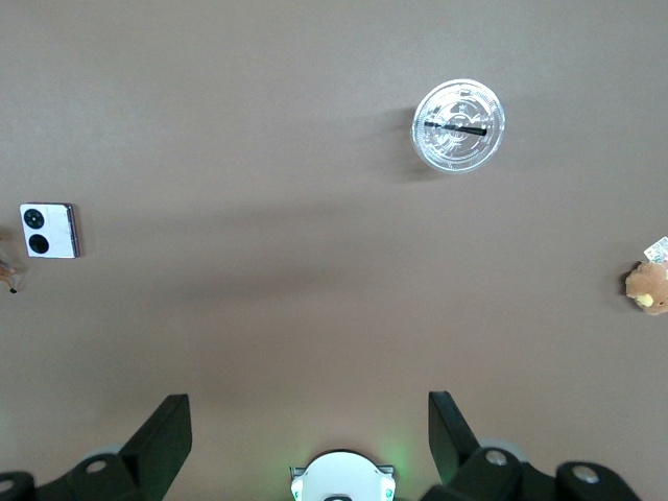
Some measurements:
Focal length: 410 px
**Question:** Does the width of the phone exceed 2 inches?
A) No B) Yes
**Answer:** B

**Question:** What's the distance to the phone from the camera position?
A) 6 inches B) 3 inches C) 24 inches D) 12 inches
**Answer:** C

